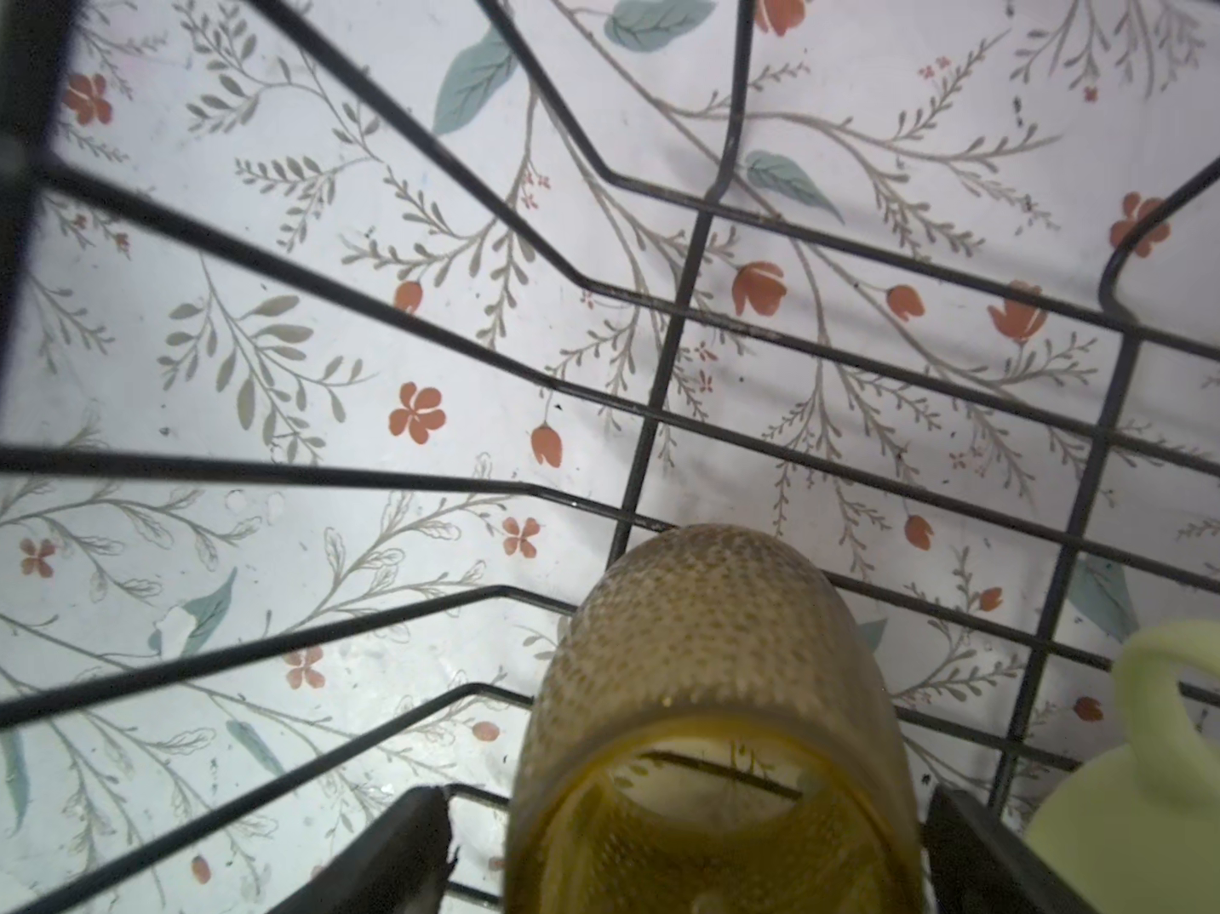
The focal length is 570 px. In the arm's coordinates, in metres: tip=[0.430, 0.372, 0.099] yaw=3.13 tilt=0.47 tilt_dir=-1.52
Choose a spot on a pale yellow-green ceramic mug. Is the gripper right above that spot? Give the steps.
Pale yellow-green ceramic mug: pixel (1205, 841)
Spot straight below the gripper: (692, 677)
Gap right in the image ≈ 0.103 m
Gap up in the image ≈ -0.015 m
Image right, in the arm's axes = (cos(yaw), sin(yaw)) = (cos(3.13), sin(3.13)) = (-1.000, 0.012)
Image up, in the arm's axes = (-sin(yaw), cos(yaw)) = (-0.012, -1.000)
Move = gap right × image right + gap up × image up = 0.103 × (-1.000, 0.012) + (-0.015) × (-0.012, -1.000) = (-0.103, 0.016) m
New position = tip + move = (0.430, 0.372) + (-0.103, 0.016) = (0.327, 0.388) m
Length of the move = √((-0.103)² + 0.016²) = 0.104 m
Lined up (within 0.02 m)? 0.104 ≥ 0.02, so no
